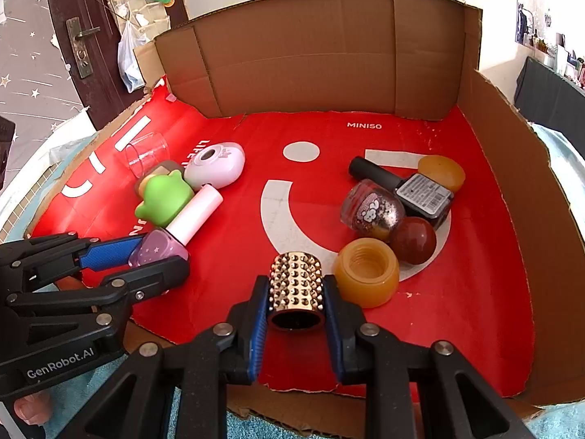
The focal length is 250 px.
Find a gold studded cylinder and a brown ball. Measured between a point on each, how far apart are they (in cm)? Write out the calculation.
Gold studded cylinder: pixel (295, 285), depth ≈ 10.3 cm
Brown ball: pixel (412, 240), depth ≈ 11.8 cm
Difference in the image plane ≈ 6.3 cm
Depth difference = 11.8 - 10.3 = 1.5 cm
Straight-line distance = √(difference in the image plane² + depth difference²) = √(6.3² + 1.5²) = 6.5 cm
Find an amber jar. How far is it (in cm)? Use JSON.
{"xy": [367, 271], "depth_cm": 11.7}
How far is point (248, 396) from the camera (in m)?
0.073
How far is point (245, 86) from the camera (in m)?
0.255
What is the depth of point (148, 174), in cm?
20.2
